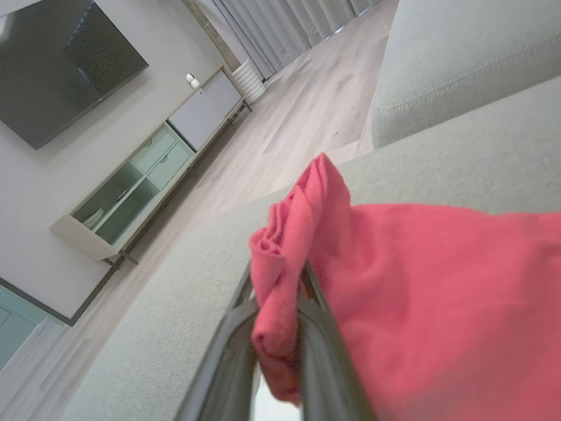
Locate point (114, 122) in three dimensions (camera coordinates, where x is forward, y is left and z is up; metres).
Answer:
(2.380, 1.286, 0.678)

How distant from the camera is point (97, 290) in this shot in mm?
2003

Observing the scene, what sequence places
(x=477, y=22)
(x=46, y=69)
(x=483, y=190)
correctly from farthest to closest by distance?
(x=46, y=69)
(x=477, y=22)
(x=483, y=190)

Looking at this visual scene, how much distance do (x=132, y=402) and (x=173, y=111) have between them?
2.388 m

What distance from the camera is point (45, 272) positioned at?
1812mm

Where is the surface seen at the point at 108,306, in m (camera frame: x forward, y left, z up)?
(1.715, 1.012, -0.561)

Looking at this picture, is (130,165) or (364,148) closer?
(364,148)

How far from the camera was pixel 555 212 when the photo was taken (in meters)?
0.145

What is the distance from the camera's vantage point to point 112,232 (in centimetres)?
191.7

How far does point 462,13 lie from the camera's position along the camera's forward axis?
1.654ft

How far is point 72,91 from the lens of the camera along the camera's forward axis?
2108 mm

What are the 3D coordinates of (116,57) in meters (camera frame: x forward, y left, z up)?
(2.414, 1.281, 1.193)

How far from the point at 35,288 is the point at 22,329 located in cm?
76.7

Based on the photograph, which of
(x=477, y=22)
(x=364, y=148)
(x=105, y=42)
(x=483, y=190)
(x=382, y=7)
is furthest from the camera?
(x=382, y=7)

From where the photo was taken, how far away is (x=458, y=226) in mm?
150

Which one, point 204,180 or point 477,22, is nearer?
point 477,22

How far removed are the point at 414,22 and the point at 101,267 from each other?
2216mm

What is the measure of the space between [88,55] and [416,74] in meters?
2.556

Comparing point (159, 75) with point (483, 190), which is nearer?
point (483, 190)

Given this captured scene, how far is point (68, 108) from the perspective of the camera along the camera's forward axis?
2.063 metres

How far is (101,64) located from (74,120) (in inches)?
20.97

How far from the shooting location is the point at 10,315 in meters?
2.135

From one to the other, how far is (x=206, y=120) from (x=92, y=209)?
118.9 centimetres
